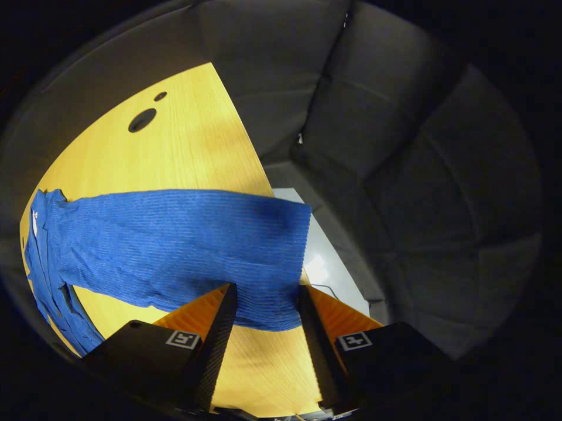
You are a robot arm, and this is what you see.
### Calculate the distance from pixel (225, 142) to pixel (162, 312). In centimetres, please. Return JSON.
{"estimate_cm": 21.0}

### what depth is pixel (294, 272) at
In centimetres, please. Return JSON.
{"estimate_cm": 13.9}

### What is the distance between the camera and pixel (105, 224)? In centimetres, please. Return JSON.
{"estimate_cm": 15.1}

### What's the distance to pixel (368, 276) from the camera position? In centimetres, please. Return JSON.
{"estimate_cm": 67.8}

